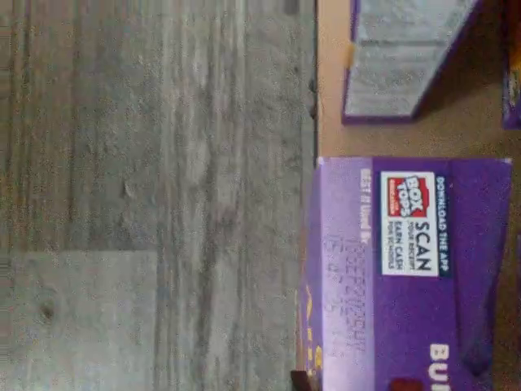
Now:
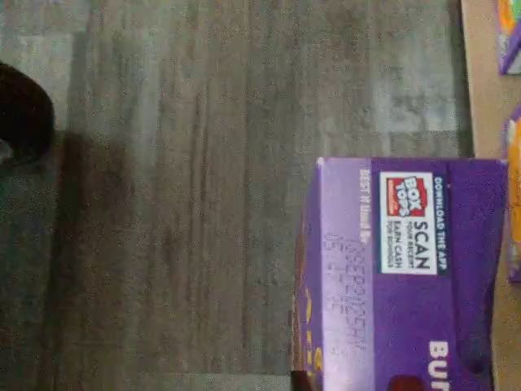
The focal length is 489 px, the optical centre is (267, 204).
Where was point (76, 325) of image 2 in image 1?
out of view
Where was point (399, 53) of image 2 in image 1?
out of view
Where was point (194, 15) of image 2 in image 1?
out of view
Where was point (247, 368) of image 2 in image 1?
[75, 245]
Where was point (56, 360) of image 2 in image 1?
out of view
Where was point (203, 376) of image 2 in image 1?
[27, 255]
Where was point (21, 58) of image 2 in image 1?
out of view
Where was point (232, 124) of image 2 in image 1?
out of view
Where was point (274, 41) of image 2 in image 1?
out of view
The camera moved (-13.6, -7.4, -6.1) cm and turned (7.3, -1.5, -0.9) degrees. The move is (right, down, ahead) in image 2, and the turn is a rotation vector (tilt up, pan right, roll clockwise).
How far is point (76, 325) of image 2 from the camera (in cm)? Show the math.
In image 1: out of view, so can't triangulate
Depth by eye ~ 51.9 cm
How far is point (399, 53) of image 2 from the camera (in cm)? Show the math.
In image 1: out of view, so can't triangulate
Depth by eye ~ 54.5 cm
